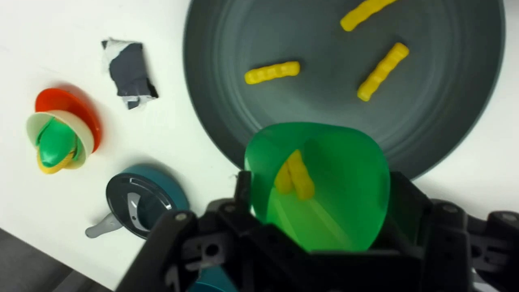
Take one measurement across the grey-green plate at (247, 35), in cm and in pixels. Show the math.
Physical size ≈ 25.2 cm
Edges: (188, 88), (492, 88)
Size in pixels = 492 - 188 = 304 px
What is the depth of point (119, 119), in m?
0.37
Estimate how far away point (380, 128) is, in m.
0.28
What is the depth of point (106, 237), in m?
0.49
